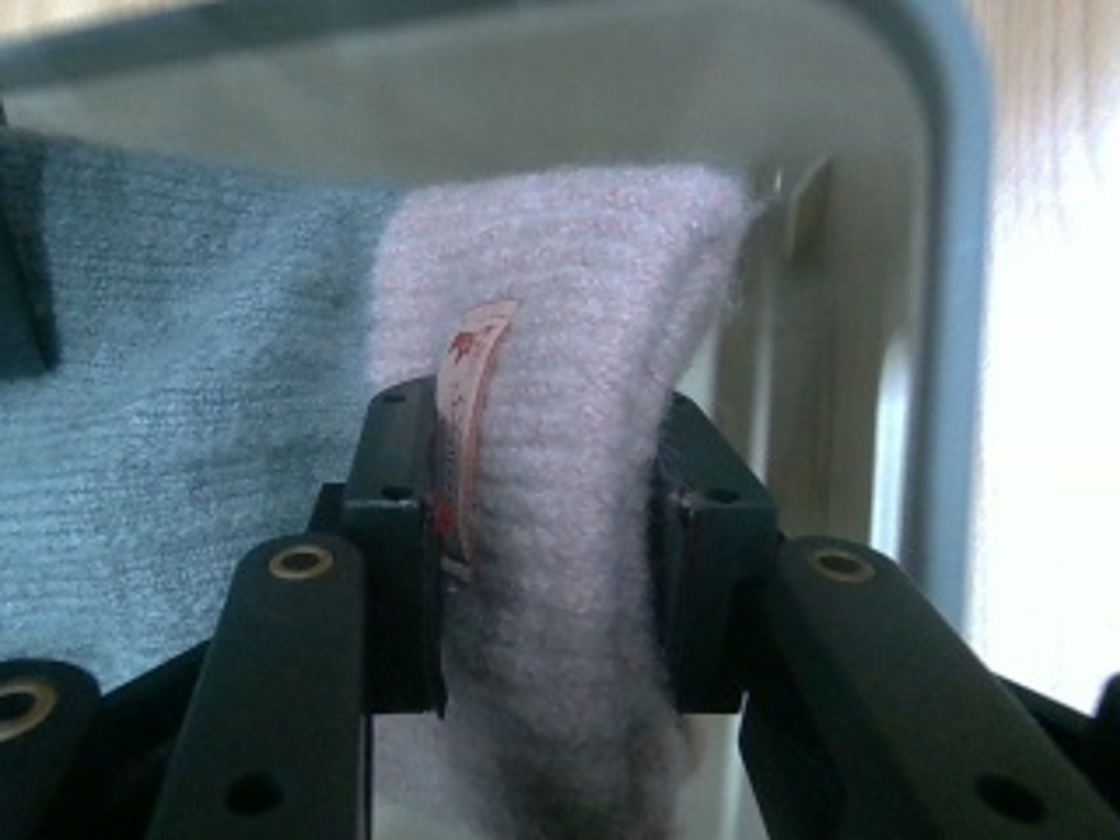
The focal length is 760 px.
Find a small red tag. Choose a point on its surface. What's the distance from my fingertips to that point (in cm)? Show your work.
Where the fingertips would meet: pixel (523, 464), depth ~ 11.2 cm
Small red tag: pixel (467, 362), depth ~ 9.5 cm
Ahead = object depth - fingertip depth = 9.5 - 11.2 = -1.7 cm
Right of the fingertips ~ -0.9 cm
Down from the fingertips ~ -1.4 cm
Distance = sqrt(ahead**2 + right**2 + down**2) = sqrt((-1.7)**2 + (-0.9)**2 + (-1.4)**2) = 2.4 cm
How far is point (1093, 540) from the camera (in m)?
0.14
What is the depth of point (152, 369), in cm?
11.2
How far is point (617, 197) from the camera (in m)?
0.10
